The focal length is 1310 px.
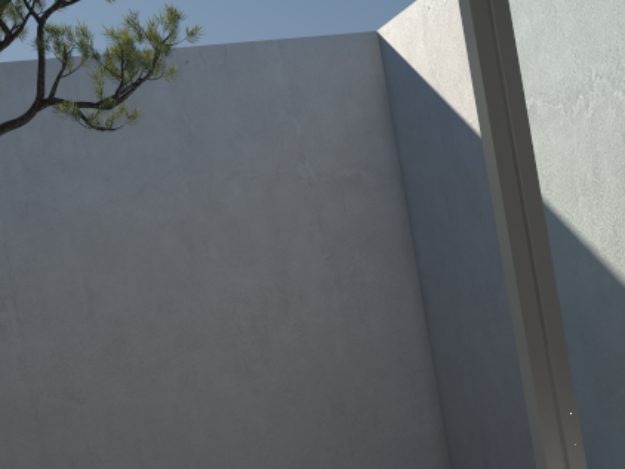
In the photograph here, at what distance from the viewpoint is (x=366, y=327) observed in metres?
7.50

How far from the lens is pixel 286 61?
7.57 m

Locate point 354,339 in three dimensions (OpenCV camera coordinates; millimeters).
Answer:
(241, 601, 7464)

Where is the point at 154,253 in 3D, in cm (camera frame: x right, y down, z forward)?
(-86, 11, 715)

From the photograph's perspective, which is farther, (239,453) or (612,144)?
(239,453)

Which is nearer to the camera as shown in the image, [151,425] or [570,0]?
[570,0]

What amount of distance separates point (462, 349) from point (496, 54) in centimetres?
603

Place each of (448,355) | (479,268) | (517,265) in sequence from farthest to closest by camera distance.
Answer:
(448,355)
(479,268)
(517,265)

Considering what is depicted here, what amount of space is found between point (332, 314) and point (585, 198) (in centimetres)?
617

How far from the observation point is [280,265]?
7.38m

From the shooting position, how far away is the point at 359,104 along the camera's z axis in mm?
7674

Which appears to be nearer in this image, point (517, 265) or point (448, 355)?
point (517, 265)

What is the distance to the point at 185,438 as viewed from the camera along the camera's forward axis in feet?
23.2

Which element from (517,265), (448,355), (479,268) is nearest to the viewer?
(517,265)

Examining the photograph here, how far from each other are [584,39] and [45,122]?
19.7 feet

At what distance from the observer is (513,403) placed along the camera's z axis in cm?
674

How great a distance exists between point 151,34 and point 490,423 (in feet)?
14.2

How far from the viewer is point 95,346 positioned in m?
6.97

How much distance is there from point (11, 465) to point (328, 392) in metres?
1.80

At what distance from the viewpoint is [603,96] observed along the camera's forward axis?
1.32 metres

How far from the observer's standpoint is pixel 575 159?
1298mm

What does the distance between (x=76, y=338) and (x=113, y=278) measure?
0.38 meters

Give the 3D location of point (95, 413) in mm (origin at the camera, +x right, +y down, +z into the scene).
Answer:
(-1156, 953, 6922)
